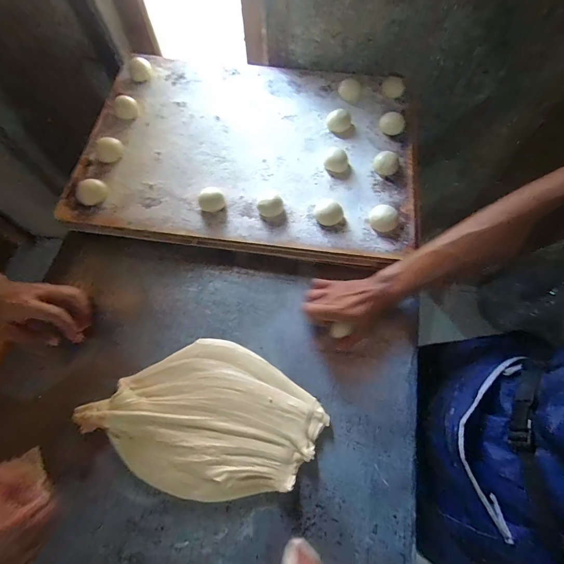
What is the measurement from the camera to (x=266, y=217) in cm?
51.1

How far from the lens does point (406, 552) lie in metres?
0.376

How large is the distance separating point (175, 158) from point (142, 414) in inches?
17.22

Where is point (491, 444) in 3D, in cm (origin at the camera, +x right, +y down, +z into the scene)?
(25.5, 19.9, 37.6)

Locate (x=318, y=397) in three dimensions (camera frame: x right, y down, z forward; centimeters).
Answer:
(5.3, 16.8, 45.1)

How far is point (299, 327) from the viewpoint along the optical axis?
484mm

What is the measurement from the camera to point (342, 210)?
1.686ft

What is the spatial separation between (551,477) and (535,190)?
0.294m

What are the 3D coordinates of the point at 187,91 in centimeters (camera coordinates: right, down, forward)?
(-19.7, -39.7, 64.1)

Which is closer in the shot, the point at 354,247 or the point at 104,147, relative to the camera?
the point at 354,247

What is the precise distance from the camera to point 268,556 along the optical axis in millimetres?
376

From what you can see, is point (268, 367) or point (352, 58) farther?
point (352, 58)

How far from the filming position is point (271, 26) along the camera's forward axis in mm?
616

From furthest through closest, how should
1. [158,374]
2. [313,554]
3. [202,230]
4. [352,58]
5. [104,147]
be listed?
1. [352,58]
2. [104,147]
3. [202,230]
4. [158,374]
5. [313,554]

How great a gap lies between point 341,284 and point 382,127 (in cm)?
31.7

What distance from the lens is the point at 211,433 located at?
1.346 feet

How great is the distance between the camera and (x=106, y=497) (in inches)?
15.83

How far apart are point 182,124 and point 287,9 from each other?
0.297 metres

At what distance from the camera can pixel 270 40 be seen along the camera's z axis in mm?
633

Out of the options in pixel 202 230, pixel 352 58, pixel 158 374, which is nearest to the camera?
pixel 158 374

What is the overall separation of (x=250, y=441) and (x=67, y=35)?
0.913 m

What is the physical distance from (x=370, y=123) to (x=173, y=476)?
0.663 m

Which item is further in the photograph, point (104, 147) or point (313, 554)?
point (104, 147)
